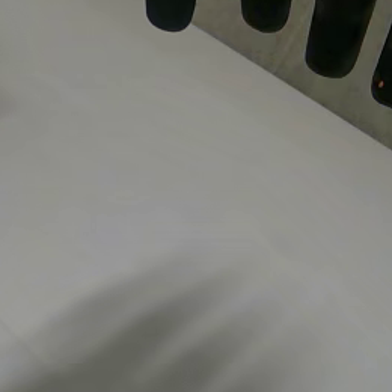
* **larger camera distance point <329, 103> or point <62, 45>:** Point <329, 103>
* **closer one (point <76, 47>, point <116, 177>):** Point <116, 177>
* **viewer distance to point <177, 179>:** 48.1 cm
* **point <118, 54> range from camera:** 60.1 cm
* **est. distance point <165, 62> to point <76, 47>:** 9.5 cm
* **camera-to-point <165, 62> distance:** 62.5 cm
